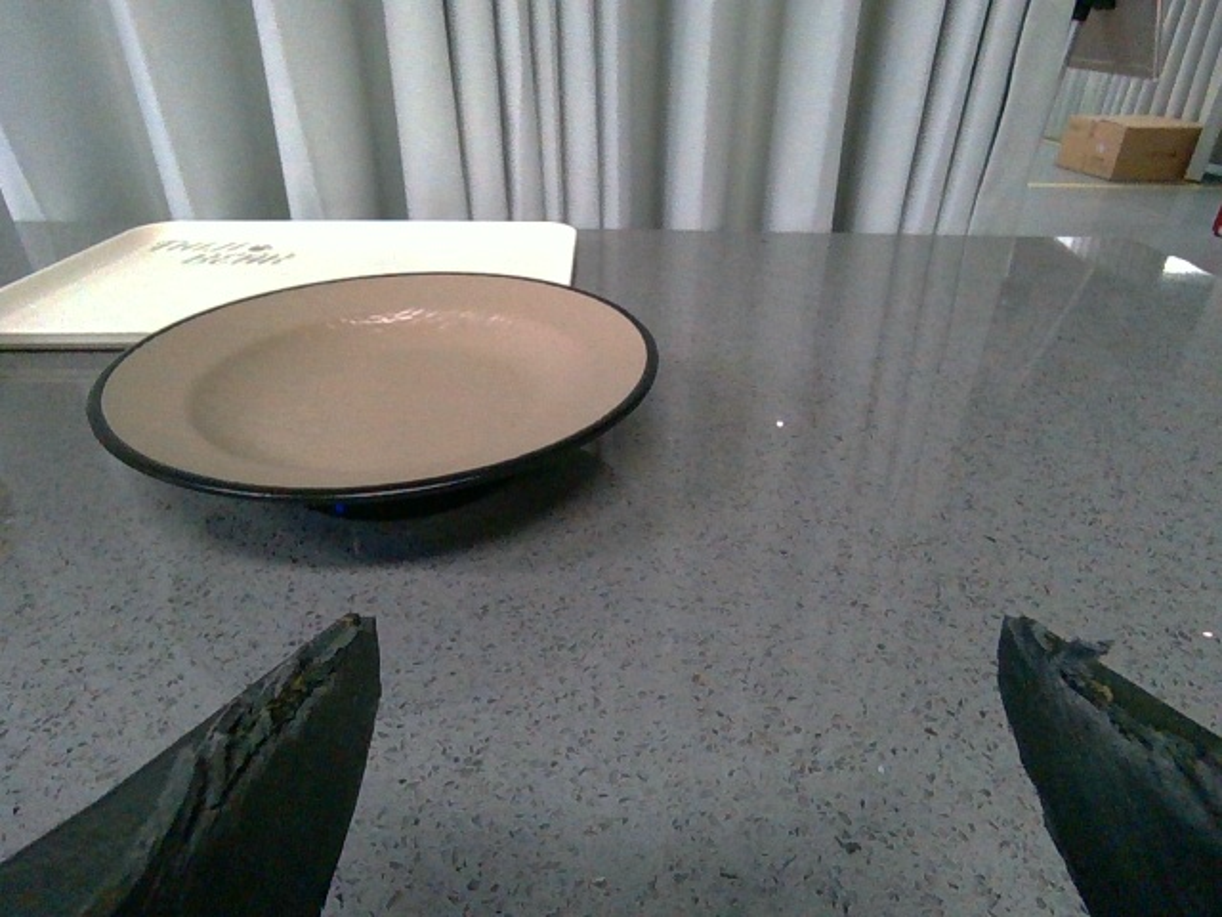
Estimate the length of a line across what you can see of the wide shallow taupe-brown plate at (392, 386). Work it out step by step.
True size: about 21.6 cm
Edge pixels: (90, 401), (654, 373)
Size in the image = sqrt((654 - 90)^2 + (401 - 373)^2) = 565 px
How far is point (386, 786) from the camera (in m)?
0.196
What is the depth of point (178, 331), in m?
0.347
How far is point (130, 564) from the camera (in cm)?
27.3
